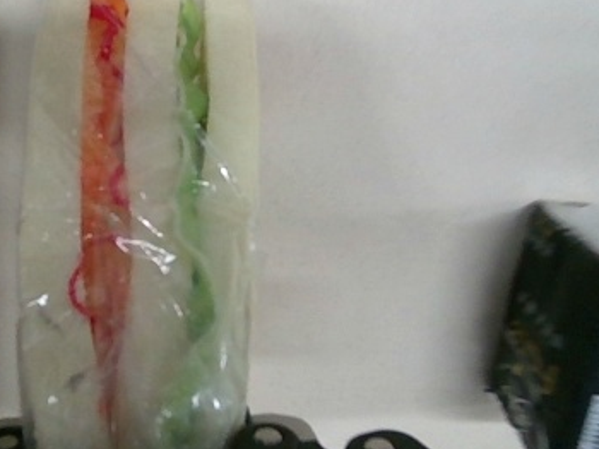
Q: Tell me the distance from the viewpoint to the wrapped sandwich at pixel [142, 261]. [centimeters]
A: 11.7 cm
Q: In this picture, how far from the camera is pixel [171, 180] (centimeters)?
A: 12.0 cm
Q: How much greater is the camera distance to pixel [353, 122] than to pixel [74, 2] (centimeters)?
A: 8.2 cm
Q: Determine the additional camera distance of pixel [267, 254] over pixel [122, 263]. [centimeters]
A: 10.2 cm
